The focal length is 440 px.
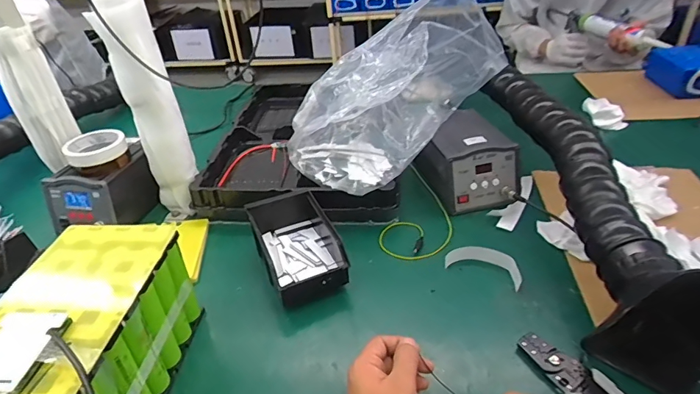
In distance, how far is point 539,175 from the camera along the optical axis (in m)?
0.813

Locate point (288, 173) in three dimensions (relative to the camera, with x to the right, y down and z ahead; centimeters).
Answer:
(-10.7, -4.1, 77.1)

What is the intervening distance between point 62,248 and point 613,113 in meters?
1.030

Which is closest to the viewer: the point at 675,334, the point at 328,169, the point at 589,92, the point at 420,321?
the point at 675,334

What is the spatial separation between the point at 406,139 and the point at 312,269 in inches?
11.19

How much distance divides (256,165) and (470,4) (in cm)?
45.1

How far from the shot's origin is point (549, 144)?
2.342 feet

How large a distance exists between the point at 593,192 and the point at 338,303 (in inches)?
14.67

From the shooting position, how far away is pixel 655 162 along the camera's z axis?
995 mm

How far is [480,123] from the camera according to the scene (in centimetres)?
78.2

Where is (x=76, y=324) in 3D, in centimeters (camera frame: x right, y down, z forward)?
(-25.0, 11.7, 40.4)

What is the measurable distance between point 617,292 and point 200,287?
1.775ft

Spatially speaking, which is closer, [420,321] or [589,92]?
[420,321]

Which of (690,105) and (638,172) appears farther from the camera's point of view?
(690,105)

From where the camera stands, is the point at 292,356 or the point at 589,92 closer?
the point at 292,356

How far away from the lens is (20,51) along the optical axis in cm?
66.3

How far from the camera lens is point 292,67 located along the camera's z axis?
2848 millimetres

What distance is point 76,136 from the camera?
0.760 meters

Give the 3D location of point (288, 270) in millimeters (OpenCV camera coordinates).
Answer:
(-87, 104, 625)

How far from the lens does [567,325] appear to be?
1.810 feet

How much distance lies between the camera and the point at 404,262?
0.652m

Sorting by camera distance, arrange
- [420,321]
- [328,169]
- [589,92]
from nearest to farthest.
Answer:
[420,321]
[328,169]
[589,92]

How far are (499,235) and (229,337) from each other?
42.0 centimetres
